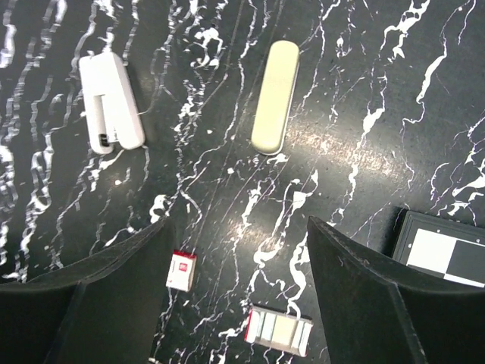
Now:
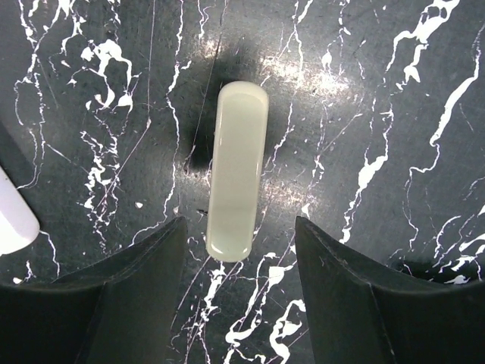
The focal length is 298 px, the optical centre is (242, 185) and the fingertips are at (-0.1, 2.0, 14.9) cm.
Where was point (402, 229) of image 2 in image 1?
[401, 170]
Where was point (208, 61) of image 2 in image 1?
[267, 41]
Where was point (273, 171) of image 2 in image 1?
[301, 114]
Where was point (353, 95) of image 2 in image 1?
[358, 64]
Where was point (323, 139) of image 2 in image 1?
[337, 93]
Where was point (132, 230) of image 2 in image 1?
[201, 150]
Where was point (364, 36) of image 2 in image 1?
[364, 28]
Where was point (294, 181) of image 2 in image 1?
[316, 122]
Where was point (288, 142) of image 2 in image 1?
[313, 94]
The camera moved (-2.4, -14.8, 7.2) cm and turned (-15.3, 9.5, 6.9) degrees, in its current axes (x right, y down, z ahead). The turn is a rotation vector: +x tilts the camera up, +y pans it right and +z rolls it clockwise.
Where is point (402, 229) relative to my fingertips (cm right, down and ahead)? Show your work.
In image 1: (401, 170)
Lens distortion: small
Corrected for the turn = (401, 170) rotated by (15.3, -9.5, -6.9) degrees = (341, 75)
Disparity in y = 75 - 229 = -154 px
Pixels from centre = 75 - 185 = -110 px
Depth = (focal length * move down - pixels from centre * move ahead) / disparity = (298 * (-14.8) - (-110) * 7.2) / (-154) = (-4410.4 - (-792)) / (-154) = -3618.4 / (-154) = 23.5 cm
Right of the camera = (x - centre x) * depth / focal length = (402 - 242) * 23.5 / 298 = 12.6 cm
Down from the camera = (y - centre y) * depth / focal length = (229 - 185) * 23.5 / 298 = 3.5 cm
Offset = (right, down, depth) - fingertips = (12.6, 3.5, 23.5) - (-0.1, 2.0, 14.9) = (12.7, 1.5, 8.6) cm
Between the fingers? no
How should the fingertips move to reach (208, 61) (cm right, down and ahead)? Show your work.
In image 1: (267, 41)
Lens distortion: small
Corrected for the turn = (267, 41) rotated by (15.3, -9.5, -6.9) degrees = (191, -75)
Disparity in y = -75 - 61 = -136 px
Pixels from centre = -75 - 185 = -260 px
Depth = (focal length * move down - pixels from centre * move ahead) / disparity = (298 * (-14.8) - (-260) * 7.2) / (-136) = (-4410.4 - (-1872)) / (-136) = -2538.4 / (-136) = 18.7 cm
Right of the camera = (x - centre x) * depth / focal length = (208 - 242) * 18.7 / 298 = -2.1 cm
Down from the camera = (y - centre y) * depth / focal length = (61 - 185) * 18.7 / 298 = -7.8 cm
Offset = (right, down, depth) - fingertips = (-2.1, -7.8, 18.7) - (-0.1, 2.0, 14.9) = (-2.0, -9.8, 3.8) cm
Between the fingers? no
